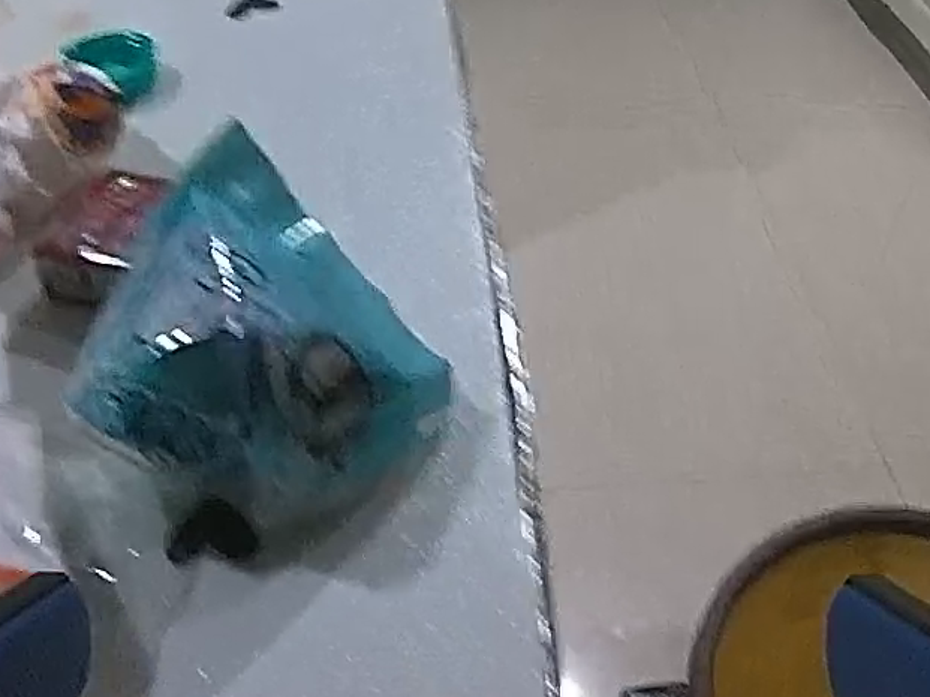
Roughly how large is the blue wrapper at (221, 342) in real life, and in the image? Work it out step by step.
Physical span ≈ 9.8 cm
Opposite edges: (136, 243), (359, 501)
Apparent span = √((359 − 136)² + (501 − 243)²) = 341 px
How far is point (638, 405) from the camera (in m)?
1.42
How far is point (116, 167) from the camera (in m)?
0.42
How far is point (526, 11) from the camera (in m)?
2.26
